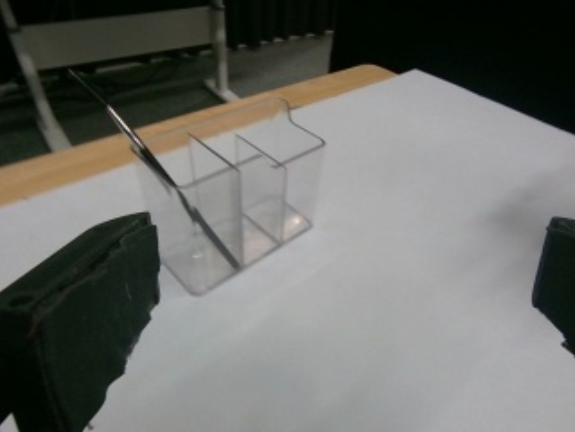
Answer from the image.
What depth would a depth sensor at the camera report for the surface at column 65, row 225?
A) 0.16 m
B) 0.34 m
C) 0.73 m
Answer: B
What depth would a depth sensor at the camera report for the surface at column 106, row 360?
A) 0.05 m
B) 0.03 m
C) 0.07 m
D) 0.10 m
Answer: C
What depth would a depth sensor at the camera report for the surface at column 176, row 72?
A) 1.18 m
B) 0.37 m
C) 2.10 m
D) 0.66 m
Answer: C
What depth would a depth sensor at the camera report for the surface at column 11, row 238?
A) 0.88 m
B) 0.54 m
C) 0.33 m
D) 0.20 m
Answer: C
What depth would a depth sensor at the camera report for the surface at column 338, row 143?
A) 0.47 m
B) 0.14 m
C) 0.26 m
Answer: A
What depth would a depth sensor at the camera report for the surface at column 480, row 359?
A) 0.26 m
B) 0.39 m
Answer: A
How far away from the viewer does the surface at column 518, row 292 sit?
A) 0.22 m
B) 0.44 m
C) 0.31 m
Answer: C
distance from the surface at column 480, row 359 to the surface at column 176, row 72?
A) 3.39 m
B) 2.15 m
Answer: B
